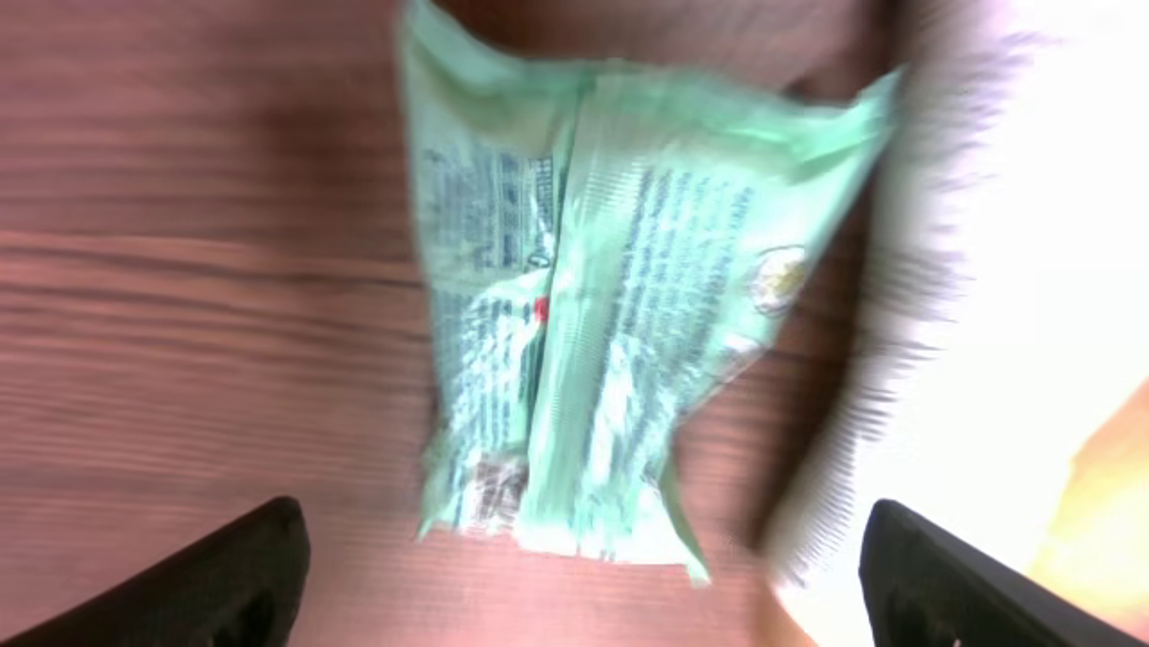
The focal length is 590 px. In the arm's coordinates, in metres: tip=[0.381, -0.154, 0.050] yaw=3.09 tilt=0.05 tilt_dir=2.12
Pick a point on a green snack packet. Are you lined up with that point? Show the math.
Green snack packet: pixel (720, 169)
Spot straight below the gripper: (569, 427)
Error right in the image ≈ 0.023 m
Error up in the image ≈ 0.053 m
Image right, in the arm's axes = (cos(yaw), sin(yaw)) = (cos(3.09), sin(3.09)) = (-0.999, 0.052)
Image up, in the arm's axes = (-sin(yaw), cos(yaw)) = (-0.052, -0.999)
Move = error right * image right + error up * image up = 0.023 * (-0.999, 0.052) + 0.053 * (-0.052, -0.999) = (-0.026, -0.052) m
Goal = tip + move = (0.381, -0.154) + (-0.026, -0.052) = (0.355, -0.206) m
Length of the move = sqrt((-0.026)^2 + (-0.052)^2) = 0.058 m
Lined up (within 0.02 m)? 0.058 >= 0.02, so no
